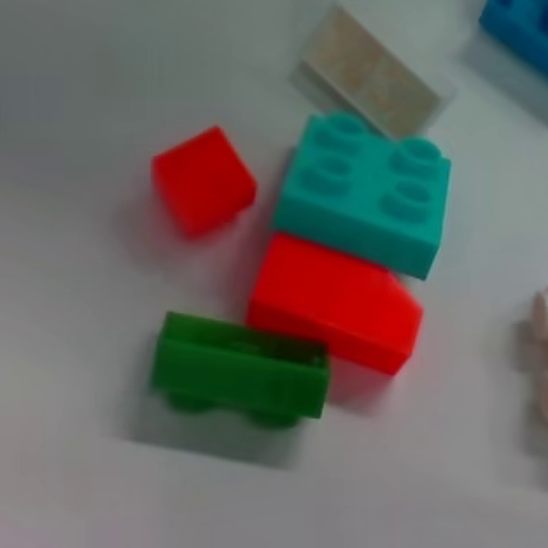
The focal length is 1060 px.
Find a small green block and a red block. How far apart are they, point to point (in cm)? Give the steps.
Small green block: at (210, 363), depth ≈ 19.0 cm
Red block: at (335, 298), depth ≈ 19.7 cm
Gap in the image plane ≈ 2.5 cm
Depth gap = 19.7 - 19.0 = 0.7 cm
Total distance = √(gap in the image plane² + depth gap²) = √(2.5² + 0.7²) = 2.6 cm
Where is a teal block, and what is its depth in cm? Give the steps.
Position in the image: (363, 193)
Edge pixels: (292, 165), (443, 216)
Apparent span = √((443 - 292)² + (216 - 165)²) = 159 px
Real span ≈ 3.0 cm
Depth = focal length · real span / apparent span = 1060 · 3.0 / 159 = 20.0 cm
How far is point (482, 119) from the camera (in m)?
0.234
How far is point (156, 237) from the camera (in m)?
0.215
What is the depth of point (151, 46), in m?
0.234
